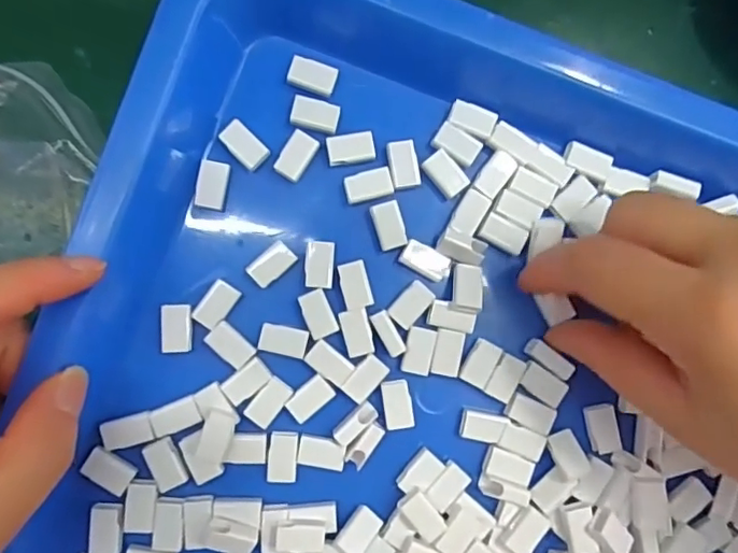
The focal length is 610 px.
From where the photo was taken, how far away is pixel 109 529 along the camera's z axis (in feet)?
0.717

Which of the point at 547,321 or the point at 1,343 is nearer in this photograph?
the point at 1,343

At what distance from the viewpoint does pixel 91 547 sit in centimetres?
21.8

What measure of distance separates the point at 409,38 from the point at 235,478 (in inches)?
7.13

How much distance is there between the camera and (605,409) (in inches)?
9.27

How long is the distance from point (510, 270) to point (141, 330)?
14.2 centimetres

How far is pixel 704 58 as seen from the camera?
0.250m

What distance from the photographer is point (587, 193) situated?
236mm

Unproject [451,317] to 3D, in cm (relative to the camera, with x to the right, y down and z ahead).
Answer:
(3.1, 1.6, 23.0)

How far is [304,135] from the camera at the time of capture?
22.7cm

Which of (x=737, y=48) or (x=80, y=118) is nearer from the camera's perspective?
(x=80, y=118)

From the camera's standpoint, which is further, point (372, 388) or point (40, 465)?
point (372, 388)

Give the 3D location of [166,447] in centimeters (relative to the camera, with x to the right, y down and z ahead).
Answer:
(-7.4, 6.2, 22.2)

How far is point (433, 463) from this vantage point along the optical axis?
0.228 metres

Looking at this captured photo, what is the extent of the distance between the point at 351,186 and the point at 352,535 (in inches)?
5.08

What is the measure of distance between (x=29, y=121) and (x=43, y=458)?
110 mm

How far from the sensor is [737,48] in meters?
0.250

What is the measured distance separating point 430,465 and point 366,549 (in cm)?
3.9

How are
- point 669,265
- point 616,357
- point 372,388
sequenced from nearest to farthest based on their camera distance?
point 669,265
point 616,357
point 372,388

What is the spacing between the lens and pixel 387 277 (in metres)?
0.232

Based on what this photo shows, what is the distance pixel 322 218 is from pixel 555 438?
122mm

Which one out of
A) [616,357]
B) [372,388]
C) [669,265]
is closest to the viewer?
[669,265]

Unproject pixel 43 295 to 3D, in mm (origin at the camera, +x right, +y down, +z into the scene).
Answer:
(-94, 5, 176)
